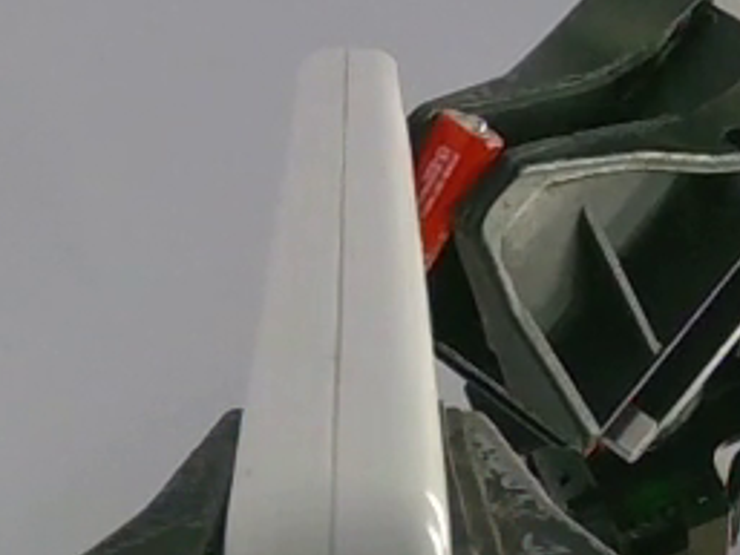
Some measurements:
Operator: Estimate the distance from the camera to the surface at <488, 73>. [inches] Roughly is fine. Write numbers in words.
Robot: Thirty-two inches.
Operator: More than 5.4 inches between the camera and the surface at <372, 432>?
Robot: No.
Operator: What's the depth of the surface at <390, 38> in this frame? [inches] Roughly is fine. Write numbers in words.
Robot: Thirty-one inches.
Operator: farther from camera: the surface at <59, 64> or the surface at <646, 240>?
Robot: The surface at <59, 64>.
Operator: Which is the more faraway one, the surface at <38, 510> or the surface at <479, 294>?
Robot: The surface at <38, 510>.
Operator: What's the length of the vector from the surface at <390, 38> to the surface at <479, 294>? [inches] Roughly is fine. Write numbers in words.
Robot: Twenty-four inches.
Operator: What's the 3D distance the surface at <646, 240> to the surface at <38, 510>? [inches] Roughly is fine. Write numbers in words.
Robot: Twenty-seven inches.
